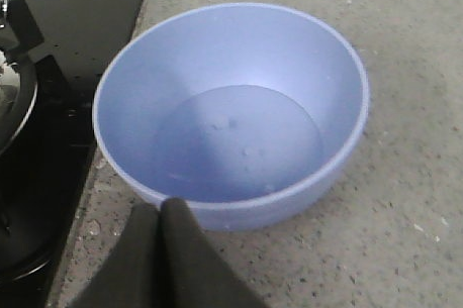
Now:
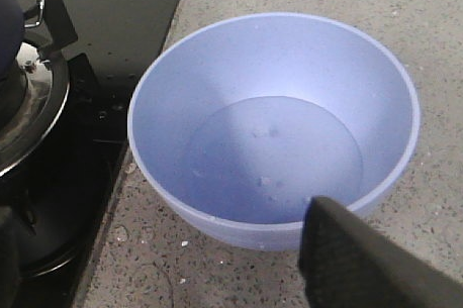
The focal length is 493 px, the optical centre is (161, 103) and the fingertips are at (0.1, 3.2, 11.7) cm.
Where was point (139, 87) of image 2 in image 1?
[102, 81]
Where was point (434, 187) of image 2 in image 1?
[391, 163]
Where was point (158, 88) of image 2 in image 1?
[122, 81]
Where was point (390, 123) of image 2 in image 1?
[345, 104]
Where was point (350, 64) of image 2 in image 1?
[305, 49]
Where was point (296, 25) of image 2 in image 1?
[252, 15]
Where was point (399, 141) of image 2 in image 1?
[351, 120]
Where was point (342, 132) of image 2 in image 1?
[302, 116]
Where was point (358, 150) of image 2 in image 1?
[317, 132]
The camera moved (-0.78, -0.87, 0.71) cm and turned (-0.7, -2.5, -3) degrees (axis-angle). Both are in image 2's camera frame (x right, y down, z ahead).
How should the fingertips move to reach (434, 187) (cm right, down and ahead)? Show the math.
Same point in image 1: (391, 163)
Lens distortion: small
Corrected for the turn = (391, 163) rotated by (0.7, 2.5, 3) degrees = (414, 171)
Disparity in x = 414 - 434 = -20 px
Pixels from centre = 414 - 161 = 253 px
Depth = (focal length * move right - pixels from centre * move ahead) / disparity = (493 * (-0.78) - 253 * 0.71) / (-20) = (-384.54 - 179.63) / (-20) = -564.17 / (-20) = 28.2 cm
Right of the camera ≈ 15.4 cm
Down from the camera ≈ 4.7 cm
From the fingertips = (right, down, depth) - fingertips = (15.4, 4.7, 28.2) - (0.1, 3.2, 11.7) = (15.3, 1.5, 16.5) cm
Between the fingers? no
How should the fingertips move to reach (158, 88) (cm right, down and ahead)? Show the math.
Same point in image 1: (122, 81)
Lens distortion: small
Corrected for the turn = (122, 81) rotated by (0.7, 2.5, 3) degrees = (145, 74)
Disparity in y = 74 - 88 = -14 px
Pixels from centre = 74 - 103 = -29 px
Depth = (focal length * move down - pixels from centre * move ahead) / disparity = (493 * (-0.87) - (-29) * 0.71) / (-14) = (-428.91 - (-20.59)) / (-14) = -408.32 / (-14) = 29.2 cm
Right of the camera = (x - centre x) * depth / focal length = (158 - 161) * 29.2 / 493 = -0.2 cm
Down from the camera = (y - centre y) * depth / focal length = (88 - 103) * 29.2 / 493 = -0.9 cm
From the fingertips = (right, down, depth) - fingertips = (-0.2, -0.9, 29.2) - (0.1, 3.2, 11.7) = (-0.3, -4.1, 17.5) cm
Between the fingers? no
